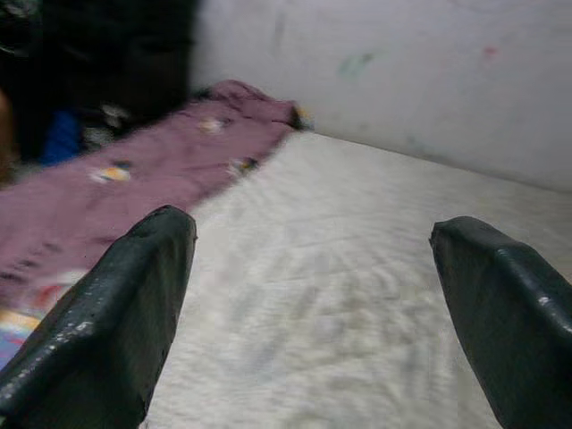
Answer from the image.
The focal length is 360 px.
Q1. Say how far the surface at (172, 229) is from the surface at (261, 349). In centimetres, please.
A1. 49.9

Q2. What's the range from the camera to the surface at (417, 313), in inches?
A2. 25.4

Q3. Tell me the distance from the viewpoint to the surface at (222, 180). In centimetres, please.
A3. 96.1

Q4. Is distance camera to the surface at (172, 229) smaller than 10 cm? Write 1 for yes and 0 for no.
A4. 1

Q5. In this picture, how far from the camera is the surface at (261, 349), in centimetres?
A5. 53.9

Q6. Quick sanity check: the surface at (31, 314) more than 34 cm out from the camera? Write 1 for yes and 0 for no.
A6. 1

